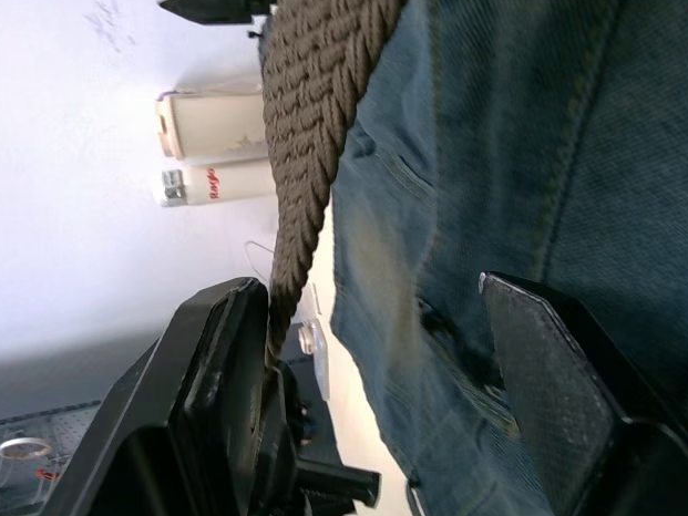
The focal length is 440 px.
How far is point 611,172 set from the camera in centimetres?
9.1

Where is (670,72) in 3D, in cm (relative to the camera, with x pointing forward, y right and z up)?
(7.7, 5.9, 3.4)

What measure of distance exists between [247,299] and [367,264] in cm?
29.3

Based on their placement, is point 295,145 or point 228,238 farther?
point 228,238

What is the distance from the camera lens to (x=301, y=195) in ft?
0.290

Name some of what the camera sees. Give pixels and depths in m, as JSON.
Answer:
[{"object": "belt", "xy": [314, 116], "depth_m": 0.084}]

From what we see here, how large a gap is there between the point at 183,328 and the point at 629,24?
0.099 meters

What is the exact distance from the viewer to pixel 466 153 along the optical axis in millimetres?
123

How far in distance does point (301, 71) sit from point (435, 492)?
0.273m

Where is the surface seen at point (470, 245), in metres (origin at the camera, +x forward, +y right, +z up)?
(0.135, 0.039, 0.004)

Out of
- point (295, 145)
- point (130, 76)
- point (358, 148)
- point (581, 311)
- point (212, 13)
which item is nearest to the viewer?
point (581, 311)

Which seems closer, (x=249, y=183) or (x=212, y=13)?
(x=212, y=13)

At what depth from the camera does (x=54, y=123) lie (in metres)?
0.619

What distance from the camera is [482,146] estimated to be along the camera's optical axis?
118 millimetres

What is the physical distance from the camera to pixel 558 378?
0.227 ft

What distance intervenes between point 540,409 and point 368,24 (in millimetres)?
72

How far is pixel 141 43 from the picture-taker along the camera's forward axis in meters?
0.575

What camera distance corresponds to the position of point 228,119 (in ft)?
1.984
